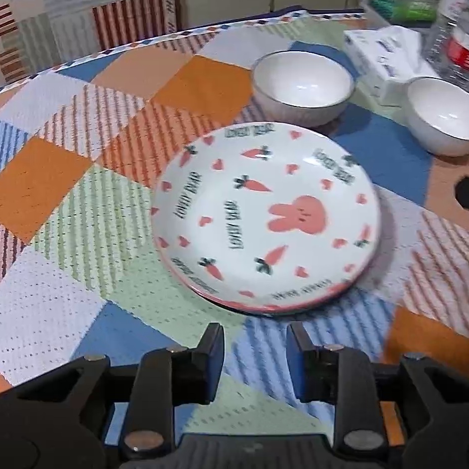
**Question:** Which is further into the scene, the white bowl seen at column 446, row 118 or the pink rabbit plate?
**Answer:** the white bowl

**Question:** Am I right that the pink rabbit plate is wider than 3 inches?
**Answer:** yes

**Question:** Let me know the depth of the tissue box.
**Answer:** 17.3 inches

